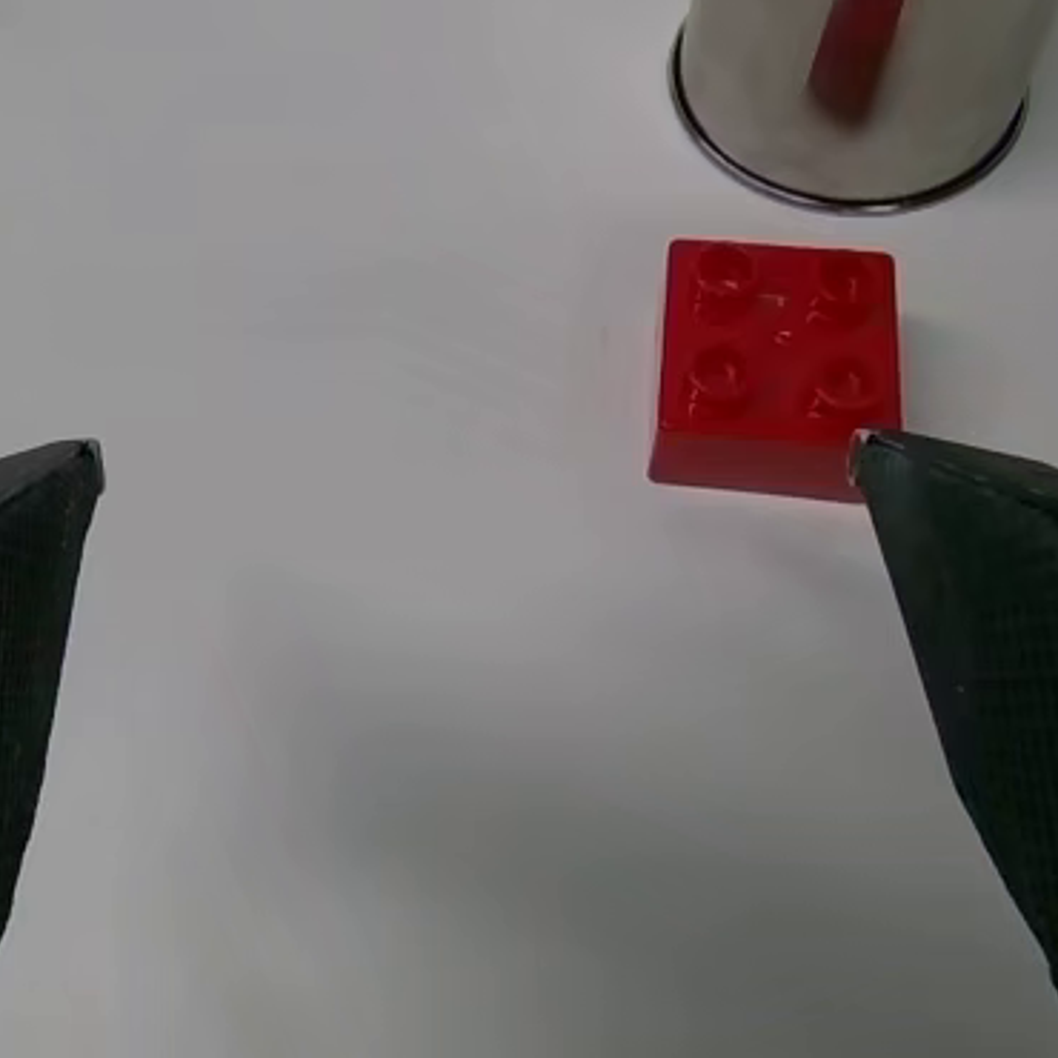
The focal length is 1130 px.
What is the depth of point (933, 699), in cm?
8.9
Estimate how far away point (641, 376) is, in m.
0.180
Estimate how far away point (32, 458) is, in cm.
9.6
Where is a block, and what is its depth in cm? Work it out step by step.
Pixel: (779, 364)
Endpoints: (770, 493), (792, 246)
Size in pixels = sqrt((792 - 770)^2 + (493 - 246)^2) = 248 px
Real size ≈ 3.6 cm
Depth = focal length * real size / size in pixels = 1130 * 3.6 / 248 = 16.4 cm
